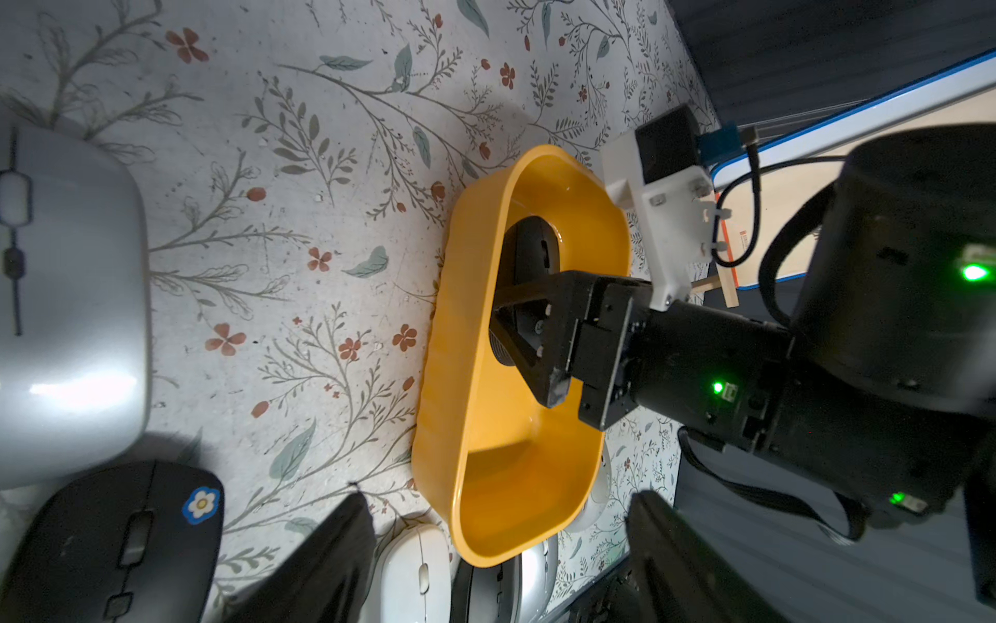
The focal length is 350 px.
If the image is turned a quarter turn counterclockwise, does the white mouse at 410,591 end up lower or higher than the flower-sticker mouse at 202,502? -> higher
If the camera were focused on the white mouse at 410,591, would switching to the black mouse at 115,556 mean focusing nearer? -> yes
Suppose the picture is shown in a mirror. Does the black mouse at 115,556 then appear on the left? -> no
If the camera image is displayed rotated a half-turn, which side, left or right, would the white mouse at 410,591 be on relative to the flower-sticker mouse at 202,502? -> left
